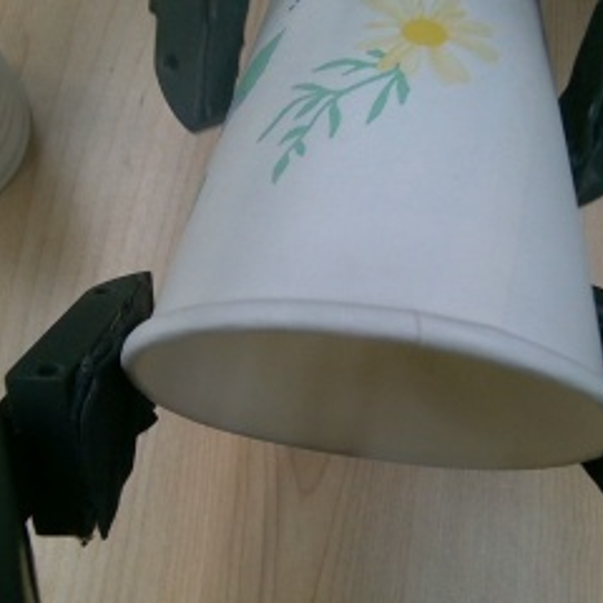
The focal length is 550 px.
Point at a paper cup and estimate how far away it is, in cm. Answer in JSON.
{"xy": [370, 327], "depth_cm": 5.4}
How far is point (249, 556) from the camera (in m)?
0.173
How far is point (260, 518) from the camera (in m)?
0.176
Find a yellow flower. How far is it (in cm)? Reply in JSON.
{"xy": [433, 28], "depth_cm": 7.3}
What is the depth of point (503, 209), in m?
0.064
